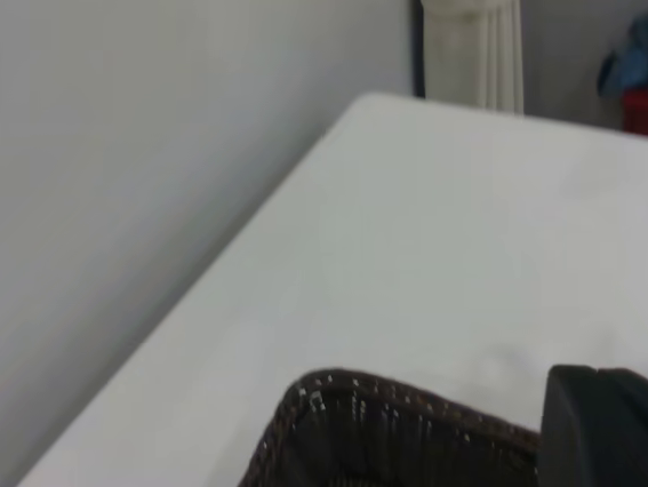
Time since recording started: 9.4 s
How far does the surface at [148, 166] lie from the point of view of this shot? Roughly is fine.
728 mm.
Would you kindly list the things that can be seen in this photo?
White table, dark woven basket, black gripper part, grey wall, pale ridged object, blue and red items
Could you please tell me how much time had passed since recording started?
9.4 seconds had passed since recording started.
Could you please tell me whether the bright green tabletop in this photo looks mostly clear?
The tabletop is actually white rather than green, and much of it looks clear.
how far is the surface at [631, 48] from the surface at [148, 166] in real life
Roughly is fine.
809 mm.
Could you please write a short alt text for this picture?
A blurry close view shows a dark woven basket on a pale surface beside a plain wall.
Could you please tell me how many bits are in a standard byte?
Eight bits
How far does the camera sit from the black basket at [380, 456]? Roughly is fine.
532 mm.
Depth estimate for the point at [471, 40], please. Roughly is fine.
1073 mm.
